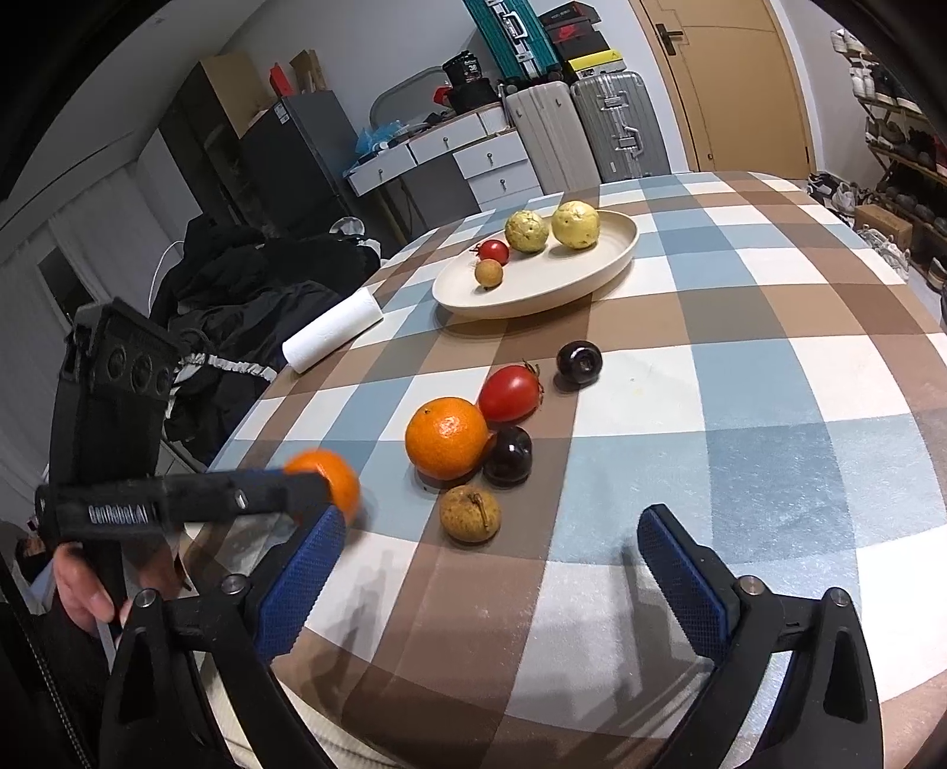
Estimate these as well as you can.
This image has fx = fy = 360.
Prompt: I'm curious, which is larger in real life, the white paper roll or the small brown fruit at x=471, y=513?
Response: the white paper roll

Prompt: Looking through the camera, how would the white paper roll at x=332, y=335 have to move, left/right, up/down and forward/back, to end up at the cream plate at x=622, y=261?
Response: right by 28.8 cm, up by 2.6 cm, back by 14.4 cm

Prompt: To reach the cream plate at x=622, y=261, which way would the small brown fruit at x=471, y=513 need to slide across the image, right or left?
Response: right

